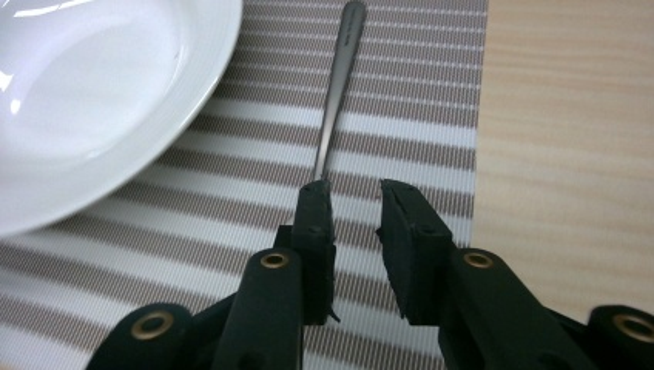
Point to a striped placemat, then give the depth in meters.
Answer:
(432,100), 0.171 meters

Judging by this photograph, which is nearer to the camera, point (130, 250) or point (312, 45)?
point (130, 250)

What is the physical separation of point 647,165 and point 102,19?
31.1cm

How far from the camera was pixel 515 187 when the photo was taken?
0.484 feet

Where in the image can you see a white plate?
(91, 93)

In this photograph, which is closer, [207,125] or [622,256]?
[622,256]

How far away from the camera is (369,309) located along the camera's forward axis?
0.137 meters

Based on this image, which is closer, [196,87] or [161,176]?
[196,87]

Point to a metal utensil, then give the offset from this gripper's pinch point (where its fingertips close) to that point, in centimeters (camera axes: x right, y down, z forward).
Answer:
(340, 84), offset (-0.2, -6.0, 6.7)

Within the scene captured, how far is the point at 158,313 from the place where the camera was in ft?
0.199

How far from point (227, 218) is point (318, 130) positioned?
0.063m

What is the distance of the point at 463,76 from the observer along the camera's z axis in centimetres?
17.4

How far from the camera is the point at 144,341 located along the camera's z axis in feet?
0.178

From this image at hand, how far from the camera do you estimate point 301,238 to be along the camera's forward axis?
0.075 meters

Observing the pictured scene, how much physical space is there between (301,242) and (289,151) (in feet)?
0.330

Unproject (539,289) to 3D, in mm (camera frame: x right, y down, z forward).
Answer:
(84, 41, 131)

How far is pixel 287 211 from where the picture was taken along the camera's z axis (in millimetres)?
158

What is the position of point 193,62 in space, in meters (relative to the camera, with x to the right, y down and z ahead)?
(-0.065, -0.060, 0.163)

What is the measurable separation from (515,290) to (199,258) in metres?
0.133

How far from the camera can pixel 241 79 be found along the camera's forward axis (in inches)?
7.61
